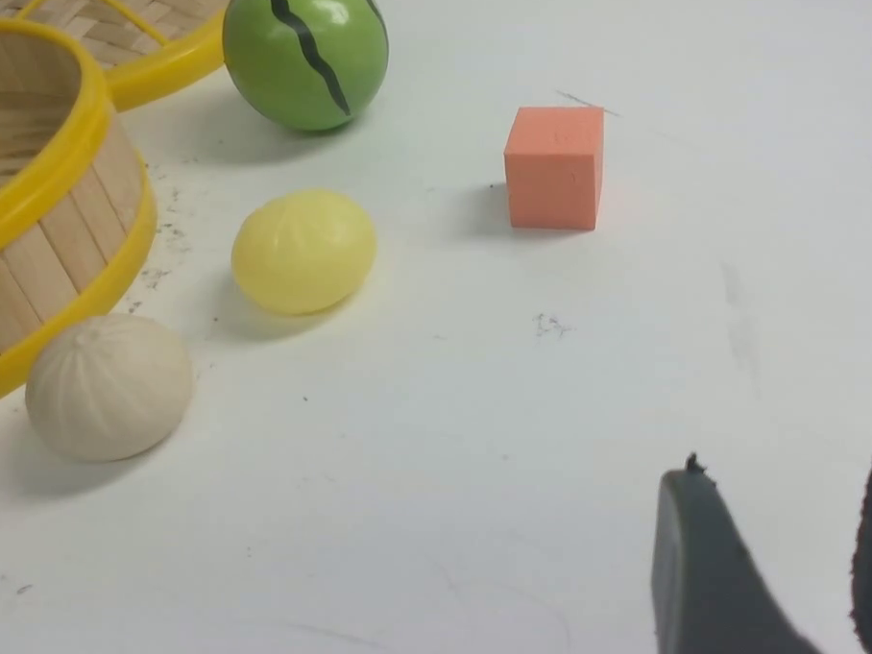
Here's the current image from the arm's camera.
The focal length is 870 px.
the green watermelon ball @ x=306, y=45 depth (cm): 37
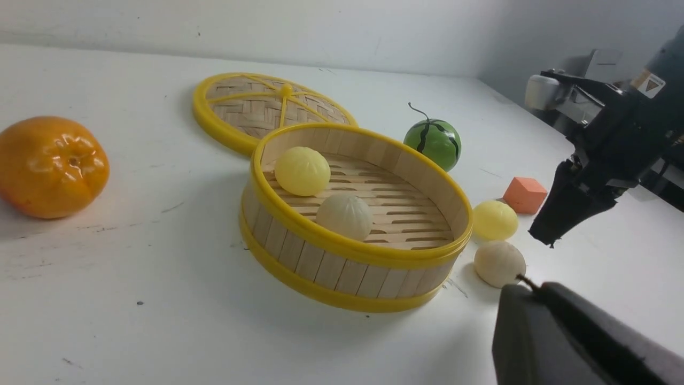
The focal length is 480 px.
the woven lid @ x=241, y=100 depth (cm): 60
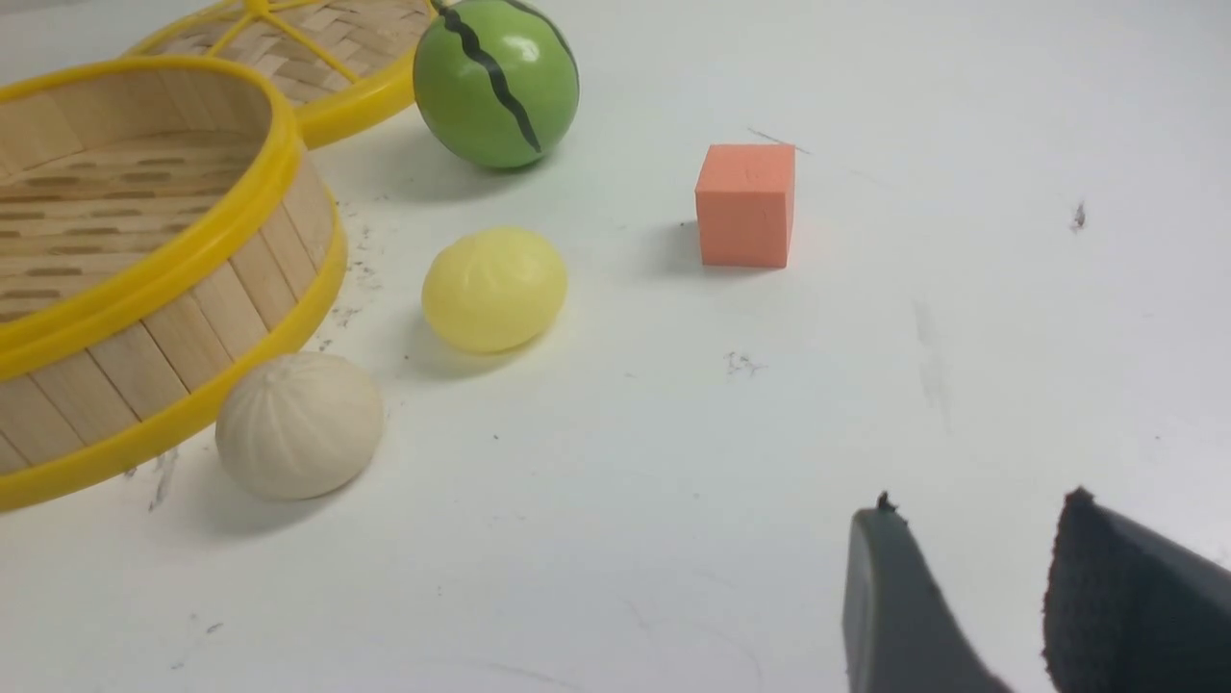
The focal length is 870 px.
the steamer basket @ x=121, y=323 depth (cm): 28
